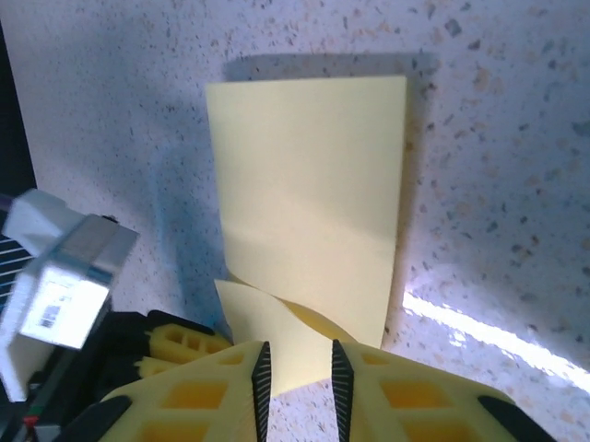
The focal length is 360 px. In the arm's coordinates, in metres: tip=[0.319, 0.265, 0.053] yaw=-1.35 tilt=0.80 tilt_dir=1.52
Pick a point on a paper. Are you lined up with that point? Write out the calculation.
Paper: at (309, 203)
Going straight down, the gripper lands at: (395, 298)
Error right in the image ≈ -0.039 m
Error up in the image ≈ 0.028 m
Image right, in the arm's axes = (cos(yaw), sin(yaw)) = (cos(-1.35), sin(-1.35)) = (0.219, -0.976)
Image up, in the arm's axes = (-sin(yaw), cos(yaw)) = (0.976, 0.219)
Move = error right × image right + error up × image up = -0.039 × (0.219, -0.976) + 0.028 × (0.976, 0.219) = (0.019, 0.044) m
Goal = tip + move = (0.319, 0.265) + (0.019, 0.044) = (0.338, 0.309) m
Length of the move = √(0.019² + 0.044²) = 0.048 m
Lined up (within 0.02 m)? 0.048 ≥ 0.02, so no
